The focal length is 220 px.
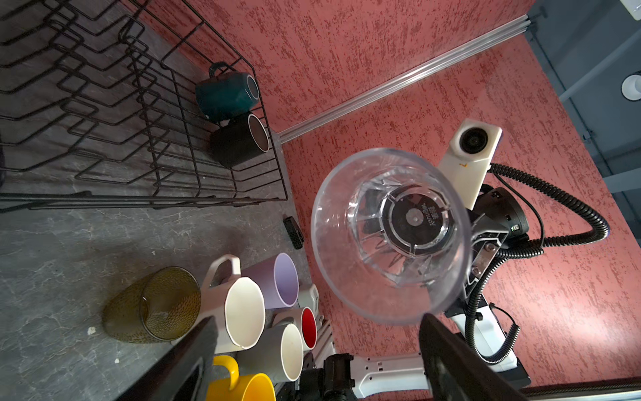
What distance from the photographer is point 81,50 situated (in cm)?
31.2

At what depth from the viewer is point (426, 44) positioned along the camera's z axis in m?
0.74

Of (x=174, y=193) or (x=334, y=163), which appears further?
(x=334, y=163)

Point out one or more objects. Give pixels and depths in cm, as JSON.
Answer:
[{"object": "black mug", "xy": [239, 140], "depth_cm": 46.3}, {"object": "teal mug", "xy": [225, 92], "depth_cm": 46.7}]

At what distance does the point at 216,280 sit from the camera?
0.34 metres

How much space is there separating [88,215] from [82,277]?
0.07 m

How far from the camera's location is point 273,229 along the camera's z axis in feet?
2.21

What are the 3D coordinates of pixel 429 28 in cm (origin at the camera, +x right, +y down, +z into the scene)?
(33.6, -48.1, 67.9)

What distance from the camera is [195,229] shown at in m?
0.41

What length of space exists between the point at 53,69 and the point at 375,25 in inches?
25.86

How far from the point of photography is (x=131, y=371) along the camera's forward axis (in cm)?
26.3

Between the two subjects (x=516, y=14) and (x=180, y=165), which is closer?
(x=180, y=165)

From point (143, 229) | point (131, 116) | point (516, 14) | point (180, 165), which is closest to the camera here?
point (143, 229)

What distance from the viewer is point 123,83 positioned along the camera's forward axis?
0.36 metres

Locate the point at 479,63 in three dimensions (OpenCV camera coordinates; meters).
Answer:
(0.577, -0.451, 0.801)

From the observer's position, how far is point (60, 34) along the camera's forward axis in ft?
0.95

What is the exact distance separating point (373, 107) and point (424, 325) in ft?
3.01

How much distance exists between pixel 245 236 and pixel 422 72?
32.40 inches
